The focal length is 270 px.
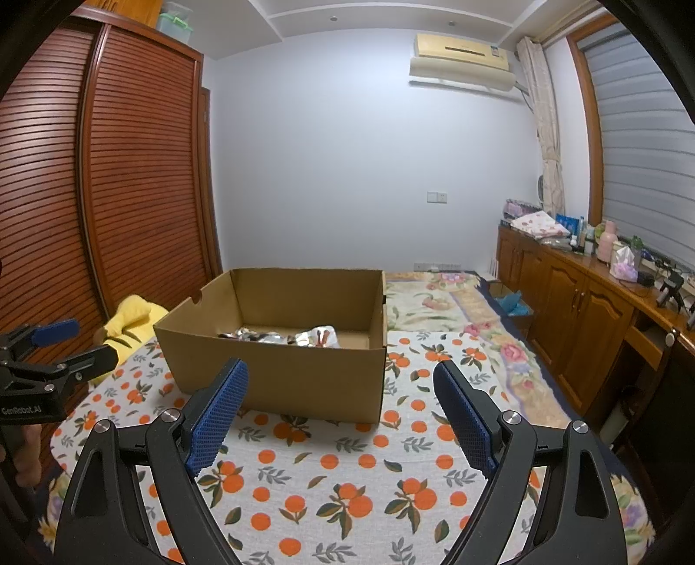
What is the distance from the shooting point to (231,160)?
2.01 metres

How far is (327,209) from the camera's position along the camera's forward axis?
2124 millimetres

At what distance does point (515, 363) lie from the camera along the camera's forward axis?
74.7 cm

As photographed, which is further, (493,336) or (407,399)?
(493,336)

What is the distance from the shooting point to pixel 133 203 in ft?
2.52

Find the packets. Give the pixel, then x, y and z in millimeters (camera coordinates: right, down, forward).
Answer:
(300, 337), at (-70, 85, 459)

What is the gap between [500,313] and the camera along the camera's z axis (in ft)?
3.52

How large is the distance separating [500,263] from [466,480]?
220.3cm

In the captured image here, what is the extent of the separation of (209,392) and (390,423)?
27.8 cm

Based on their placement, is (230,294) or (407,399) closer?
(407,399)

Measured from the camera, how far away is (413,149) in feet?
6.08

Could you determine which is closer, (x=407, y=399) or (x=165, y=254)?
(x=407, y=399)

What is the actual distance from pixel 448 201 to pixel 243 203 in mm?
1735

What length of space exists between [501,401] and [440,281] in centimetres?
118.6

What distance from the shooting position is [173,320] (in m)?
0.34

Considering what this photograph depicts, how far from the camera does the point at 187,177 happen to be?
43.05 inches

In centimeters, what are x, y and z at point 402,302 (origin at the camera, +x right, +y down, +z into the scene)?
(29.4, 6.7, 124.8)

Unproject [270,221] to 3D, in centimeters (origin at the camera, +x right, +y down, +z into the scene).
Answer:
(-60.6, -57.1, 220.9)
